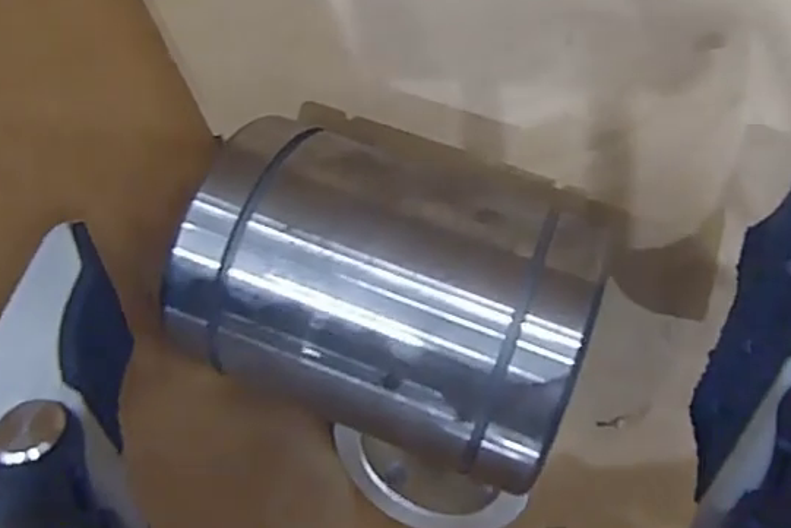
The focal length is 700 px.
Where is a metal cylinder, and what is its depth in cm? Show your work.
Position in the image: (427, 300)
Edges: (188, 204), (579, 361)
Size in the image = sqrt((579 - 188)^2 + (361 - 204)^2) = 421 px
Real size: about 6.7 cm
Distance = focal length * real size / size in the image = 700 * 6.7 / 421 = 11.1 cm
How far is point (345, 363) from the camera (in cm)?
11.1
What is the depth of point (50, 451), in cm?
7.7
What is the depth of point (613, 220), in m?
0.138
